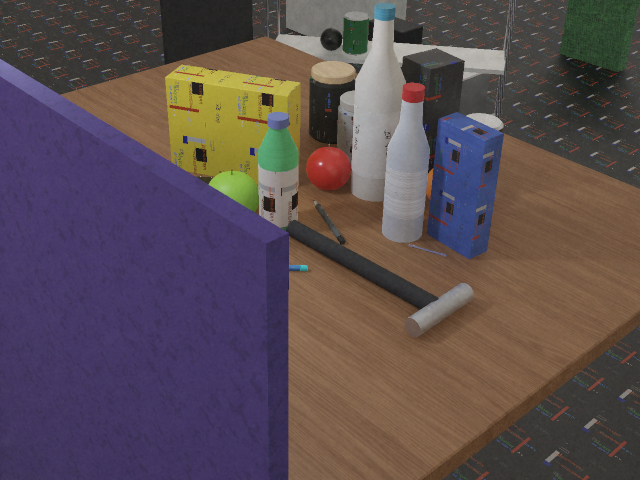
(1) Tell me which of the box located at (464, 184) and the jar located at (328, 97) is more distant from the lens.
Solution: the jar
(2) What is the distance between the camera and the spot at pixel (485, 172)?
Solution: approximately 1.19 metres
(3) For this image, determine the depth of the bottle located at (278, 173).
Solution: approximately 1.25 metres
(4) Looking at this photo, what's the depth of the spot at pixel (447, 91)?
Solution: approximately 1.35 metres
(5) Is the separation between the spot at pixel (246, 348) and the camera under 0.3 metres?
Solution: no
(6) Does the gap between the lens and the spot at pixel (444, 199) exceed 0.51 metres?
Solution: yes
